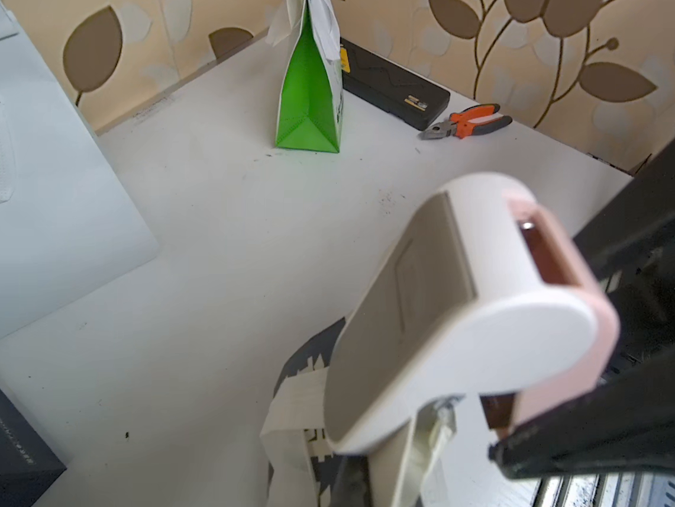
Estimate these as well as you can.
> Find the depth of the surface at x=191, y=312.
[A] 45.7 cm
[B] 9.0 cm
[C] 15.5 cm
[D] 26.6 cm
A
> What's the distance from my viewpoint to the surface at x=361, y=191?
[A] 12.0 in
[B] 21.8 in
B
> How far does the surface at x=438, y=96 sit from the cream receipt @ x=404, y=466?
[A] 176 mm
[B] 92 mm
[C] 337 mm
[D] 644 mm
D
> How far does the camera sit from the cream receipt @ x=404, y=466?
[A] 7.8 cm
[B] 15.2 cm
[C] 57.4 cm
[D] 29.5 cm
A
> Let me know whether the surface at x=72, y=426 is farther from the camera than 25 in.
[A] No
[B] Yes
A
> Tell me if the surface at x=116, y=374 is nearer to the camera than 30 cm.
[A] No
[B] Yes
A
